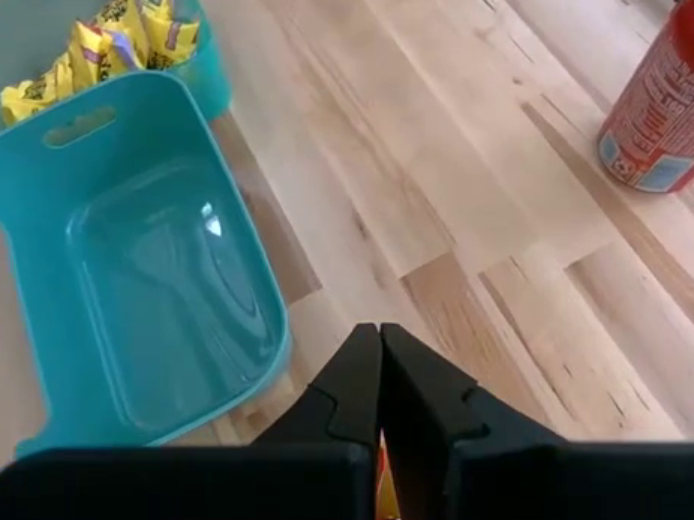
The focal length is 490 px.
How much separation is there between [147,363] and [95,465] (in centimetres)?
29.7

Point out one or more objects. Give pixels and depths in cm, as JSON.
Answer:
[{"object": "orange drink can", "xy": [684, 84], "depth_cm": 22.6}]

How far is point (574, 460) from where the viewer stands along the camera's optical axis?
35 mm

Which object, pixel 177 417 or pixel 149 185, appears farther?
pixel 149 185

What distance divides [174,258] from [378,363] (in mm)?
273

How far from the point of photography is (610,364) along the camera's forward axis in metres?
0.28

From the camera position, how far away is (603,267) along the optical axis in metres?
0.30

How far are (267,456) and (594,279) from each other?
0.998ft

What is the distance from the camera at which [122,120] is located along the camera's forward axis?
30.3 centimetres

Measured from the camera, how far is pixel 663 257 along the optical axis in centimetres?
29.6

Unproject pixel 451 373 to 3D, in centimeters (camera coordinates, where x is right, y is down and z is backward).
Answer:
(1.7, 1.8, -7.9)

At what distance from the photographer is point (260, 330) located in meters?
0.30

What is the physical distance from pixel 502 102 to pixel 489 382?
0.19 m

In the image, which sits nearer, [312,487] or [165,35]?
[312,487]

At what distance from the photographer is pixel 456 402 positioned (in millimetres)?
69

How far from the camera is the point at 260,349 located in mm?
300

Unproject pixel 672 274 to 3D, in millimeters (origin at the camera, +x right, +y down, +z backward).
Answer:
(194, 9, -292)

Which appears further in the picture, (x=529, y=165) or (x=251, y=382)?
(x=529, y=165)
